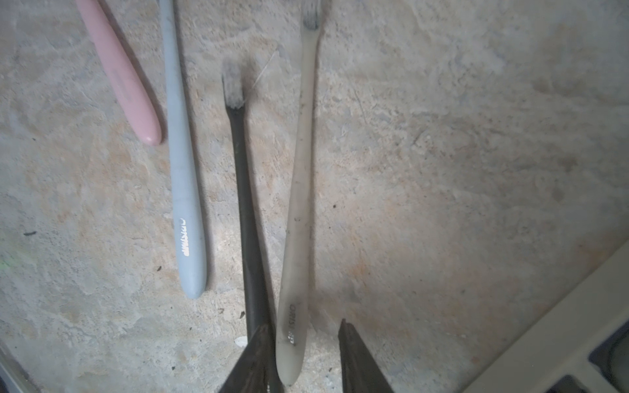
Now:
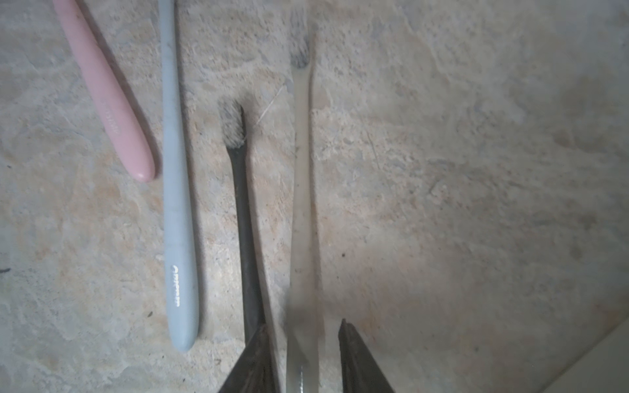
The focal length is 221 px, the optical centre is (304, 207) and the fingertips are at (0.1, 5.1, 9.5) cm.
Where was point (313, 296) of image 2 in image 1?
[306, 245]
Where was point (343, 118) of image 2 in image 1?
[332, 77]
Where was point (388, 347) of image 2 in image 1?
[378, 292]
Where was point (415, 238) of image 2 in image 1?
[401, 188]
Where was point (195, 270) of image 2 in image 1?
[201, 224]
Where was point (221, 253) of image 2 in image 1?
[222, 209]
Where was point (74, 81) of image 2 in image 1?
[89, 59]
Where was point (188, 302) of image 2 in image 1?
[196, 252]
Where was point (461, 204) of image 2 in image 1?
[444, 153]
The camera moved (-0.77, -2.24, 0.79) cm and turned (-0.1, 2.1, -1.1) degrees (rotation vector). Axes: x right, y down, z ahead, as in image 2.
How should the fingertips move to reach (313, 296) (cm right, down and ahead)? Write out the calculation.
Match in image 1: (306, 245)
Lens distortion: small
Corrected for the turn = (306, 245) rotated by (0.1, -2.1, 1.1) degrees = (297, 245)
Parallax in y = 245 - 296 = -51 px
Pixels from centre = 245 - 207 = 38 px
Depth = (focal length · move down - pixels from centre · move ahead) / parallax = (221 · (-2.24) - 38 · 0.79) / (-51) = (-495.04 - 30.02) / (-51) = -525.06 / (-51) = 10.3 cm
Right of the camera ≈ 0.4 cm
Down from the camera ≈ 3.8 cm
Offset = (right, down, depth) - fingertips = (0.4, 3.8, 10.3) - (0.1, 5.1, 9.5) = (0.3, -1.3, 0.8) cm
Is that point where the fingertips would close? maybe
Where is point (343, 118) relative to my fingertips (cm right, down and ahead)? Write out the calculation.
Match in image 1: (332, 77)
Lens distortion: small
Corrected for the turn = (332, 77) rotated by (0.1, -2.1, 1.1) degrees = (326, 78)
Parallax in y = 78 - 118 = -40 px
Pixels from centre = 78 - 207 = -129 px
Depth = (focal length · move down - pixels from centre · move ahead) / parallax = (221 · (-2.24) - (-129) · 0.79) / (-40) = (-495.04 - (-101.91)) / (-40) = -393.13 / (-40) = 9.8 cm
Right of the camera ≈ 1.7 cm
Down from the camera ≈ -3.7 cm
Offset = (right, down, depth) - fingertips = (1.7, -3.7, 9.8) - (0.1, 5.1, 9.5) = (1.6, -8.8, 0.3) cm
Is that point where the fingertips would close? no
